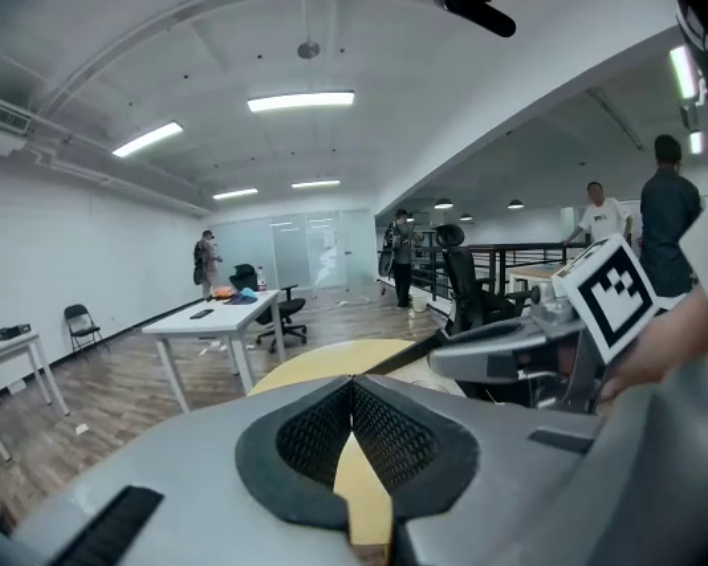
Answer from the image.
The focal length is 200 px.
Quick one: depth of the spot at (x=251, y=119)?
2.847 metres.
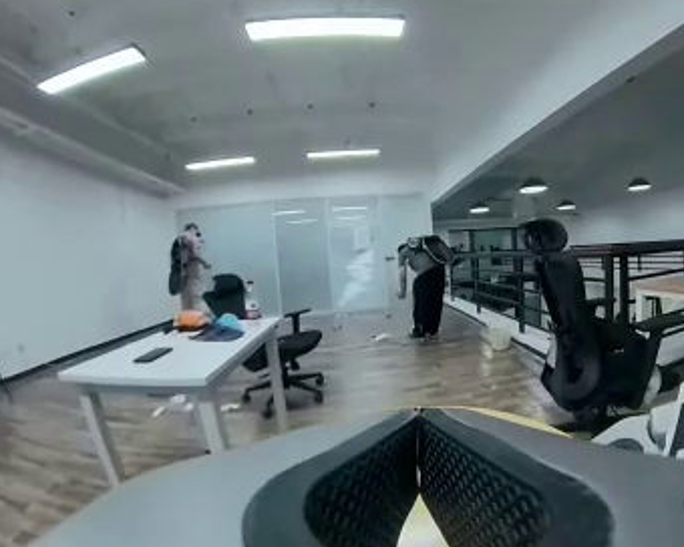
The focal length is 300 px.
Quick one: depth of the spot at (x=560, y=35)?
1.598 metres.
